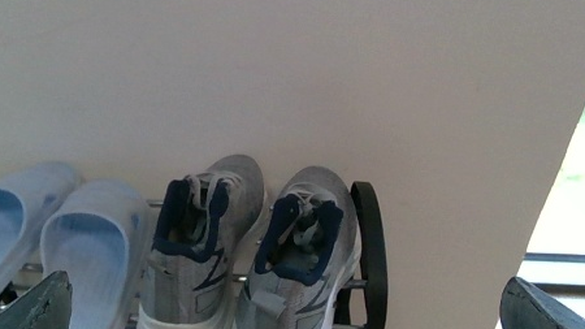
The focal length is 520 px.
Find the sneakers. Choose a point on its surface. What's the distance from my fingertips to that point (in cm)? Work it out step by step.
Where the fingertips would meet: pixel (285, 290), depth ≈ 10.0 cm
Sneakers: pixel (199, 260), depth ≈ 41.9 cm
Ahead = object depth - fingertip depth = 41.9 - 10.0 = 31.9 cm
Right of the fingertips ≈ -4.4 cm
Down from the fingertips ≈ 4.8 cm
Straight-line distance = √(ahead² + right² + down²) = √(31.9² + (-4.4)² + 4.8²) = 32.6 cm
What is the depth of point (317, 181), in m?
0.514
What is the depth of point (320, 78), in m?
0.568
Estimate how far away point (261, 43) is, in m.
0.554
